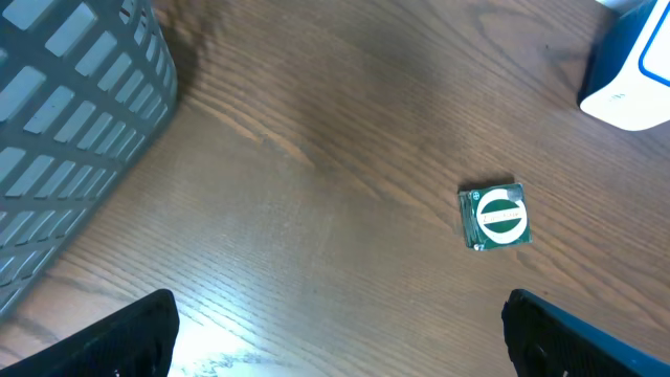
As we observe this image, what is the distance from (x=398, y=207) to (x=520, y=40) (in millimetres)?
256

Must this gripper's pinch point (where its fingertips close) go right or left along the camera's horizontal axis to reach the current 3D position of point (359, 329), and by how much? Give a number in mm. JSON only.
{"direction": "right", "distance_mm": 23}

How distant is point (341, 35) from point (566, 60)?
0.278 meters

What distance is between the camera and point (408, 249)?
1.167 ft

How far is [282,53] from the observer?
0.359m

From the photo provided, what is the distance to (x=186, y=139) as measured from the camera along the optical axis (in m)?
0.335

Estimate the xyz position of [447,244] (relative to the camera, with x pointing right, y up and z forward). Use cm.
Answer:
(11.7, -5.8, 36.2)

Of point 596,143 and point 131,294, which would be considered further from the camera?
point 596,143

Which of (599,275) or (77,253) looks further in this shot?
(599,275)

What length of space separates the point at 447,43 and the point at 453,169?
0.146 meters

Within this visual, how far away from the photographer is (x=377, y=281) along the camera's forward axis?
347 millimetres

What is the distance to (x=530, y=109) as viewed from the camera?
1.297 feet

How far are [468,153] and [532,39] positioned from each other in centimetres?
17.0

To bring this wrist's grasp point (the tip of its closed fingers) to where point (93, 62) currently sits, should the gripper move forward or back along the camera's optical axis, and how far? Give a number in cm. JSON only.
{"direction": "forward", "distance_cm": 7.6}

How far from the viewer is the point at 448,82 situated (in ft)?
1.258

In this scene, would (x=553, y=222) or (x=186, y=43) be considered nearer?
(x=186, y=43)

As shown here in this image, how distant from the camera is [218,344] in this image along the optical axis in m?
0.318

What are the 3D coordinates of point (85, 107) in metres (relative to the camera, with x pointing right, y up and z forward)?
(-0.140, 0.046, 0.186)

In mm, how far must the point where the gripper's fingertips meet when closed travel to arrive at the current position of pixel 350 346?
270

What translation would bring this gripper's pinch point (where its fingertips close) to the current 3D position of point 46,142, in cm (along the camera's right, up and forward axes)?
(-15.0, 5.8, 7.9)

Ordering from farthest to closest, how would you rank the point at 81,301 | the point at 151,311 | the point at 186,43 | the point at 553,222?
the point at 553,222 → the point at 186,43 → the point at 81,301 → the point at 151,311

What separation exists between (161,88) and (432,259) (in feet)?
0.972

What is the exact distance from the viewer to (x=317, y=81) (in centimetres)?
36.1

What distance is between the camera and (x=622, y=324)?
38.3 cm

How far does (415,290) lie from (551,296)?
0.159 metres

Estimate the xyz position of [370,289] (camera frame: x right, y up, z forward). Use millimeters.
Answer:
(33, -101, 345)

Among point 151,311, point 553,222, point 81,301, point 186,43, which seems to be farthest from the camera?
point 553,222
